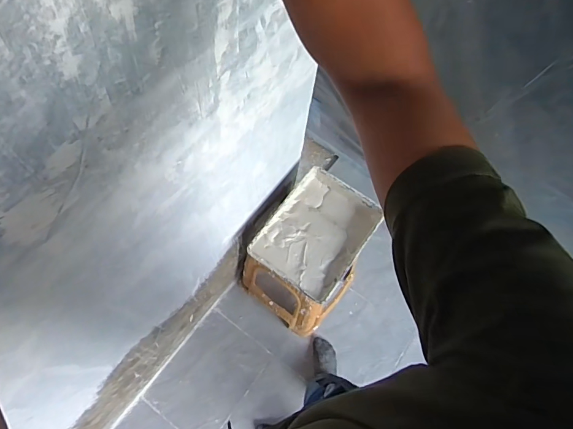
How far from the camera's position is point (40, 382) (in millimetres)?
724

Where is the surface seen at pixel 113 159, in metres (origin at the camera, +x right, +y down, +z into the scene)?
(-0.227, -0.073, 0.520)

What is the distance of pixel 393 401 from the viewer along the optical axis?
24.9cm

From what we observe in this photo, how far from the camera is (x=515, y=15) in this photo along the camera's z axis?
2.145 ft

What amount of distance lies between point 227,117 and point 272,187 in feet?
1.682

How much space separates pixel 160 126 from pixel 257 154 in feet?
1.262

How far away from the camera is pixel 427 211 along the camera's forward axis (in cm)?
25.8

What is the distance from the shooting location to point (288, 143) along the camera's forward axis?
1.068 meters

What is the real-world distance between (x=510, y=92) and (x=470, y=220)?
0.692 m

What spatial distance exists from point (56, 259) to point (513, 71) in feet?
2.771

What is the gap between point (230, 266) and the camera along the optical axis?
4.581 ft

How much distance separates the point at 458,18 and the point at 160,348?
1183mm

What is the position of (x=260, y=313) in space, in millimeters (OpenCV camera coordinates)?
(-102, 388, 1550)

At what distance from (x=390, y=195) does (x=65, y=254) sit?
1.572ft

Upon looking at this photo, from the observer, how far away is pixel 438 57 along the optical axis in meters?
0.852

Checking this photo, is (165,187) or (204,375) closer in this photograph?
(165,187)

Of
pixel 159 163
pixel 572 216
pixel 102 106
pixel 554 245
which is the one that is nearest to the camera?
pixel 554 245

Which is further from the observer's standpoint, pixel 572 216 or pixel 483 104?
pixel 572 216

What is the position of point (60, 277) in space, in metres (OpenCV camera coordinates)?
(-0.332, 0.093, 0.582)

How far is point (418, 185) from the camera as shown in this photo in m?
0.265

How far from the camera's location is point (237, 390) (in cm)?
142.0

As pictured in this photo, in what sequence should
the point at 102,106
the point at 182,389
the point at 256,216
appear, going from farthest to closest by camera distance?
the point at 182,389 → the point at 256,216 → the point at 102,106
